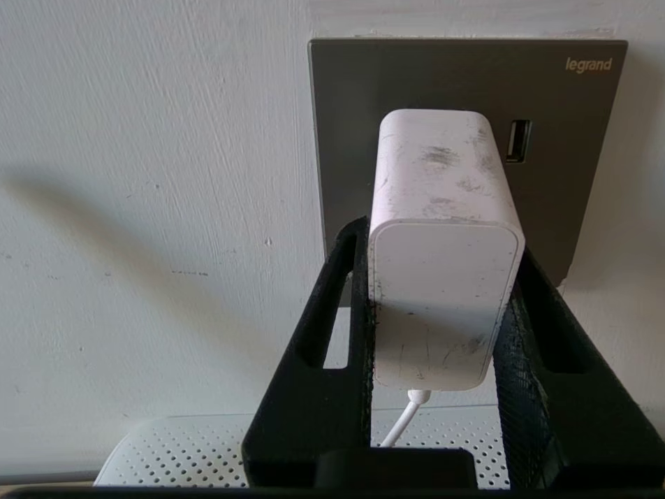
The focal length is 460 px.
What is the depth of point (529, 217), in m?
0.15
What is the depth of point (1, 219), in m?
0.16
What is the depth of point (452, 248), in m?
0.09
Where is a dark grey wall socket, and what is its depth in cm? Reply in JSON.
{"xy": [569, 101], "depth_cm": 13.3}
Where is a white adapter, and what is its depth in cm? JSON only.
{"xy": [445, 275], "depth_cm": 9.6}
